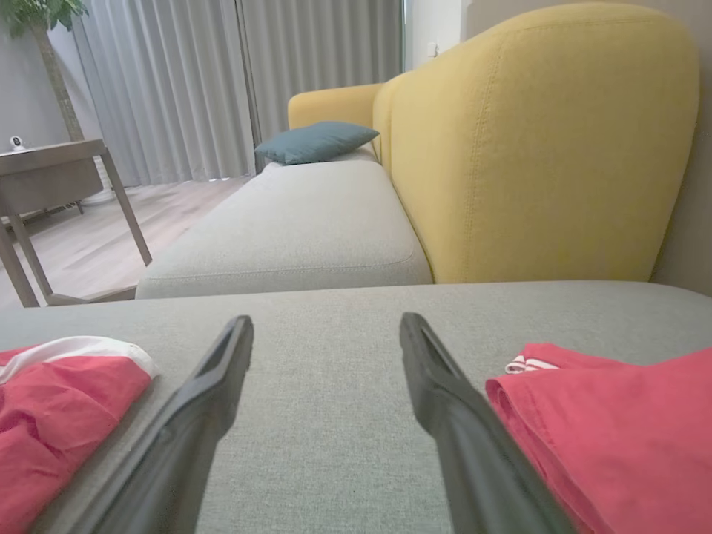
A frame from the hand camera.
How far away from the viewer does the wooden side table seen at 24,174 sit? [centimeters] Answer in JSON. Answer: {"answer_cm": 88.5}
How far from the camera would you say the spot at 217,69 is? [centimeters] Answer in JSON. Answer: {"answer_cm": 337.7}
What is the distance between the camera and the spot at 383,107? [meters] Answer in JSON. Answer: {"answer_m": 1.722}
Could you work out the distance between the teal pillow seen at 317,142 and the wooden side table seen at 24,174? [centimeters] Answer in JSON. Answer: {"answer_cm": 110.4}
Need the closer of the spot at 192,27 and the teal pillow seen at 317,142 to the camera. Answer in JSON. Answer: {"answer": "teal pillow seen at 317,142"}
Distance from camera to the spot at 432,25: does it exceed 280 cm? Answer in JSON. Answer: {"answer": false}
